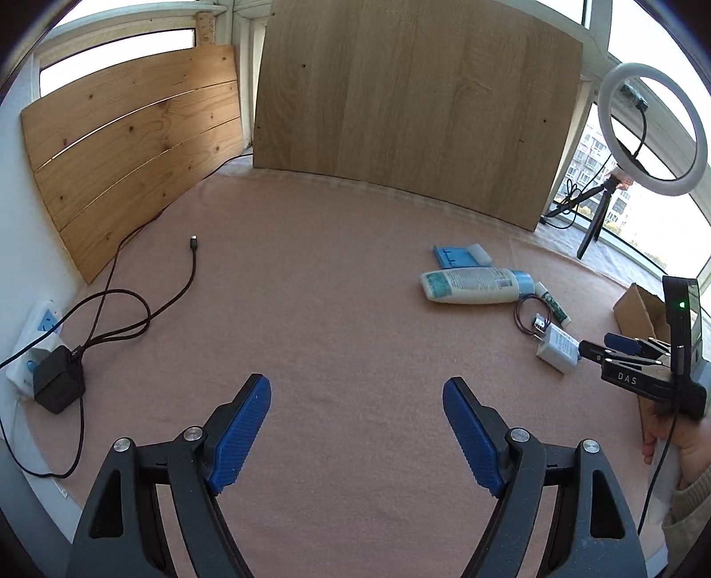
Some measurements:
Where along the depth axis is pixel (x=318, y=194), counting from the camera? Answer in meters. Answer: Around 0.403 meters.
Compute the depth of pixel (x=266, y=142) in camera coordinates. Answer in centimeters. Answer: It's about 43.0 centimeters away.
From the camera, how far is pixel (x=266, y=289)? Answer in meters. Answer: Around 0.269 meters.
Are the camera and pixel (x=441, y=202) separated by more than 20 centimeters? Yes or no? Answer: yes
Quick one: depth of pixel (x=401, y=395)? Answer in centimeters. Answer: Roughly 21.2 centimeters from the viewpoint.
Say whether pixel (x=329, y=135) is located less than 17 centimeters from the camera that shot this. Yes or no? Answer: no
